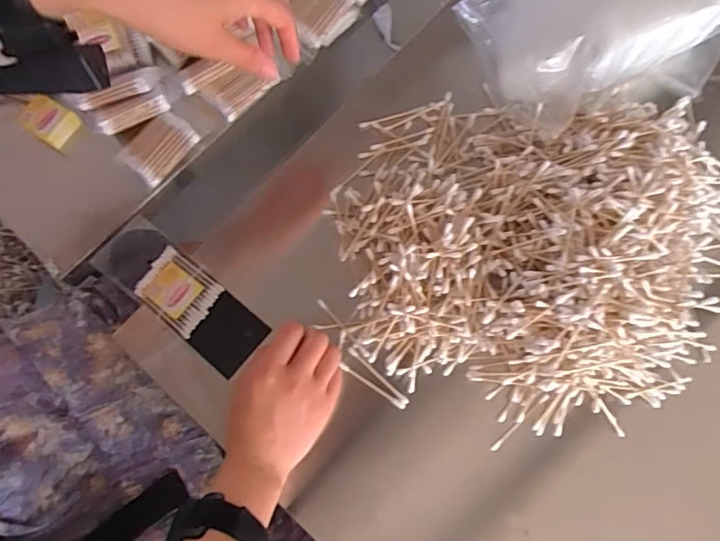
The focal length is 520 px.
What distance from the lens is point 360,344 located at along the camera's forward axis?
0.476 m

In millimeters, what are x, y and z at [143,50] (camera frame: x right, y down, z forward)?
(-239, -241, 578)

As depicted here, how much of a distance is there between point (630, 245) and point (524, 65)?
0.196 m

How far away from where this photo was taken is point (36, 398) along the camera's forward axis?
0.474 metres

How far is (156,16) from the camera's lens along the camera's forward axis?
327 millimetres

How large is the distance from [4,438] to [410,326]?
36.7 cm

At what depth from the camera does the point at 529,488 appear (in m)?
0.839

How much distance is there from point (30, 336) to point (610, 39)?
0.613 meters

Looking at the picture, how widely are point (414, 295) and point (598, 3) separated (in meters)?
0.344

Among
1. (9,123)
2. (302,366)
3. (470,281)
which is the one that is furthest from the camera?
(9,123)

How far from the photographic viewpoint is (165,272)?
19.65 inches

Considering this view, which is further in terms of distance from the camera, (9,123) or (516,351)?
(9,123)

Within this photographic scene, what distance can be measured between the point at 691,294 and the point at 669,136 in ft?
0.499

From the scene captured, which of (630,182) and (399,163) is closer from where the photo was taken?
(630,182)

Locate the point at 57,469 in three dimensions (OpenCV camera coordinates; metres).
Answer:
(-0.285, 0.188, 0.482)

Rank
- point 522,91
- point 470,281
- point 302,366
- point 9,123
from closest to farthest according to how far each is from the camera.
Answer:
point 302,366 → point 470,281 → point 522,91 → point 9,123

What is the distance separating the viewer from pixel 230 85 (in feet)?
1.838

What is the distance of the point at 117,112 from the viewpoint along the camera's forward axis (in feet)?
1.770

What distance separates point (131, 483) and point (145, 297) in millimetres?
177

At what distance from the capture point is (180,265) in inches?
19.72

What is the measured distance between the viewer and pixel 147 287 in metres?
0.494

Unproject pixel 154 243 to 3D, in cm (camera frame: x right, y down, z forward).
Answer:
(-20.3, -2.6, 51.1)

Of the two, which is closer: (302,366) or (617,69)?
(302,366)
